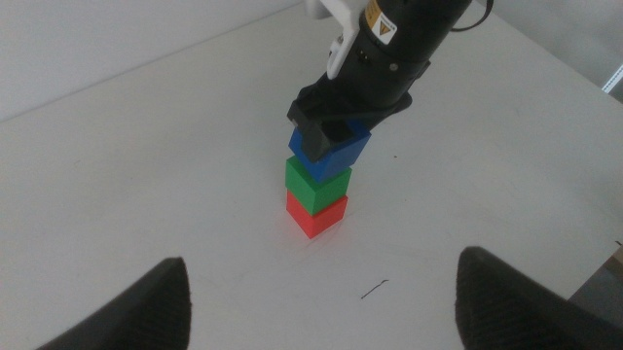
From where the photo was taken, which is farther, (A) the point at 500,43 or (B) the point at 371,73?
(A) the point at 500,43

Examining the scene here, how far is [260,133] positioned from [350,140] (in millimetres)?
261

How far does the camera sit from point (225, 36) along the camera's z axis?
73.0 cm

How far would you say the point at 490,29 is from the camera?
77.2cm

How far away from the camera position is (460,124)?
643 millimetres

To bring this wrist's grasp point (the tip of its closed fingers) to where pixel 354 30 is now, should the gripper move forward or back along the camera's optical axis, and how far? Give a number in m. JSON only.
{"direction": "forward", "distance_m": 0.196}

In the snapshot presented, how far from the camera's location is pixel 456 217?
1.816ft

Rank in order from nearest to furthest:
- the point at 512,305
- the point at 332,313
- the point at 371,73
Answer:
1. the point at 512,305
2. the point at 371,73
3. the point at 332,313

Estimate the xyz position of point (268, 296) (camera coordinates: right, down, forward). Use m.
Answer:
(-0.053, 0.132, 0.487)

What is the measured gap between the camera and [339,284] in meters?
0.498

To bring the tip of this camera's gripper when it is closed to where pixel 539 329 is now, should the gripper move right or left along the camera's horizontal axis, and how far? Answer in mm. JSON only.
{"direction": "right", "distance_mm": 36}

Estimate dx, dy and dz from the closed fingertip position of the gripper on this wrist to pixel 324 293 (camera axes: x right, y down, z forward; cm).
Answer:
(0.6, 10.1, 37.3)

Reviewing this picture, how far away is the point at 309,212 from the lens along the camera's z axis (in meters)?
0.486

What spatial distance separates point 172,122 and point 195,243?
19.6 centimetres

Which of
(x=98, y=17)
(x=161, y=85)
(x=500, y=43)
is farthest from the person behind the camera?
(x=500, y=43)

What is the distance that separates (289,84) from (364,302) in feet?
1.159

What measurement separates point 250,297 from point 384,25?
326 millimetres

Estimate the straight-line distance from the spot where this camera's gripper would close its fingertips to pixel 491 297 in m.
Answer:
0.041

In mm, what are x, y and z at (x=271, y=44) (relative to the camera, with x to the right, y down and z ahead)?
(-74, -220, 727)

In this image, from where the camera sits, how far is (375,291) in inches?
19.48

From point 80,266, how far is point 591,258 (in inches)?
23.38

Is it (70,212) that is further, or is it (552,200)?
(552,200)

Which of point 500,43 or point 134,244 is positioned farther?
point 500,43

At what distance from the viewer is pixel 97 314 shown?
88 mm

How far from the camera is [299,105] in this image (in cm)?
35.4

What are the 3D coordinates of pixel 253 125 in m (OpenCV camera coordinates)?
(-0.089, -0.073, 0.627)

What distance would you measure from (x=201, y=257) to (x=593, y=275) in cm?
46.1
